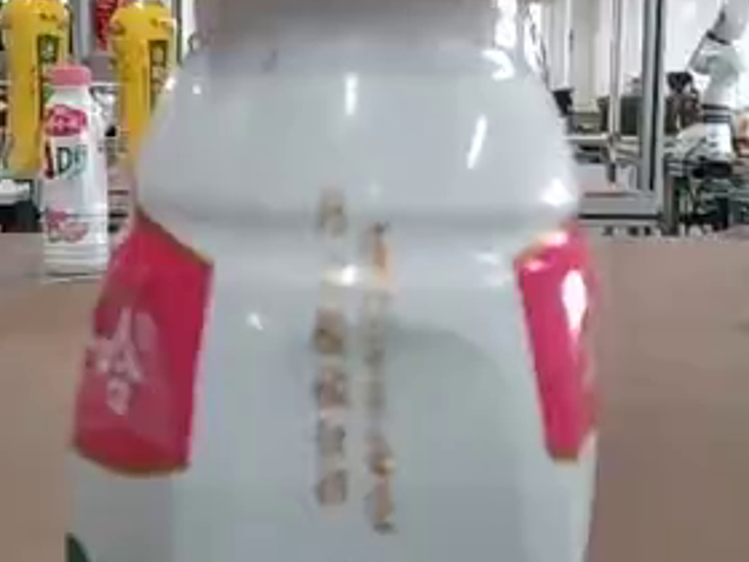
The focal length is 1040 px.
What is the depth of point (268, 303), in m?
0.092
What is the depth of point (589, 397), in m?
0.103
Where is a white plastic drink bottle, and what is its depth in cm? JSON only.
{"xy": [333, 418], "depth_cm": 9.2}
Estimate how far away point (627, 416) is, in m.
0.580
